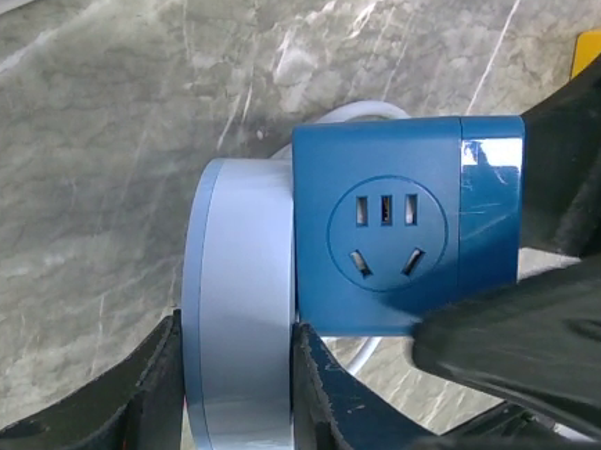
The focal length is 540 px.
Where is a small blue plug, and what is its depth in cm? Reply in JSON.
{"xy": [407, 202], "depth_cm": 14.0}
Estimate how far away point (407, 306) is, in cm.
14.5
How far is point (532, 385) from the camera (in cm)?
12.2
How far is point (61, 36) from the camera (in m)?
0.185
